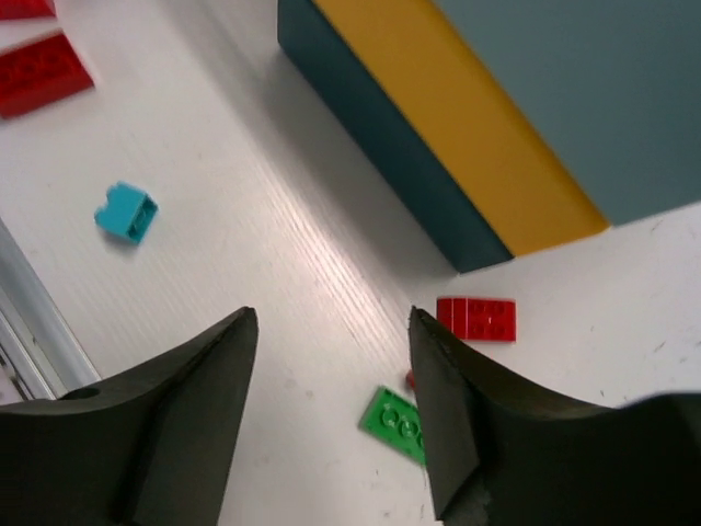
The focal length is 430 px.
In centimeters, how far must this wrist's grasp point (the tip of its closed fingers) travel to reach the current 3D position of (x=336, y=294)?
16.7

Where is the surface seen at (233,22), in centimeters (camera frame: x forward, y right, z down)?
(33.3, -9.2, -19.4)

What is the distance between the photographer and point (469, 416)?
0.076 m

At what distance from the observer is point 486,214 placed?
0.249 metres

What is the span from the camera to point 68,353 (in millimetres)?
280

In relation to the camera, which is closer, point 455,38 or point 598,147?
point 598,147

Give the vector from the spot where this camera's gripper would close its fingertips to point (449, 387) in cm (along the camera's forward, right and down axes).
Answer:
(-5.9, 2.7, 0.8)

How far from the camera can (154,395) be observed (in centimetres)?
7.5

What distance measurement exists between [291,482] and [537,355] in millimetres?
208

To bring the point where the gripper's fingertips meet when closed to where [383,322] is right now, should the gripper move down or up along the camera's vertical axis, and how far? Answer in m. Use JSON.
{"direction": "down", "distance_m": 0.023}

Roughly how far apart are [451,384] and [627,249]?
0.353 meters

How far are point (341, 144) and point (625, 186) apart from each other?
216mm

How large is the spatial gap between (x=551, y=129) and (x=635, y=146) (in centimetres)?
3.4

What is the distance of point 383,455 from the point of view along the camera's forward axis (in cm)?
30.5

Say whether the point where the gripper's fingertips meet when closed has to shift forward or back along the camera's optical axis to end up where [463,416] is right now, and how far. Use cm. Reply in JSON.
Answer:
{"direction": "back", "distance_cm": 7.0}

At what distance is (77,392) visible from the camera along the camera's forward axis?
77 millimetres

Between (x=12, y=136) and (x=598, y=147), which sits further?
(x=12, y=136)

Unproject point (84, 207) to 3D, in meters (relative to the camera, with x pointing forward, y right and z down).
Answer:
(0.295, -0.184, -0.043)

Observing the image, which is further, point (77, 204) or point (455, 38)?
point (77, 204)

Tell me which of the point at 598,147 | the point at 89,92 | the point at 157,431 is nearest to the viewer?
the point at 157,431

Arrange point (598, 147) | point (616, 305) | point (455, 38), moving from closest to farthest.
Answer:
point (598, 147)
point (455, 38)
point (616, 305)

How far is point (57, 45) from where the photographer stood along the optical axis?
288 millimetres

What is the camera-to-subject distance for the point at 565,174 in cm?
18.3

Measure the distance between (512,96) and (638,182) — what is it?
0.060 metres

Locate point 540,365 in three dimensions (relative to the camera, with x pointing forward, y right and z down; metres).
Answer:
(0.336, 0.149, 0.076)

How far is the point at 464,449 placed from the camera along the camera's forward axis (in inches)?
3.10

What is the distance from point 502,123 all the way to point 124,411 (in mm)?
188
